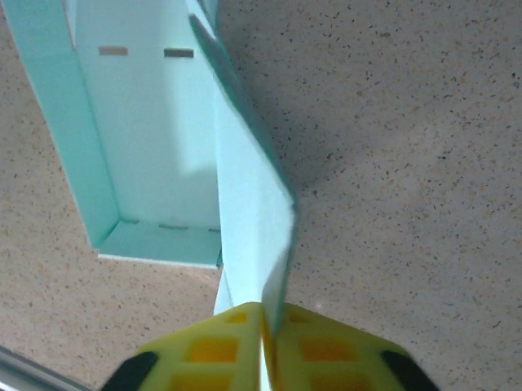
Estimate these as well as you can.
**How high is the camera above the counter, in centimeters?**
approx. 26.3cm

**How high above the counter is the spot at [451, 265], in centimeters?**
approx. 0.0cm

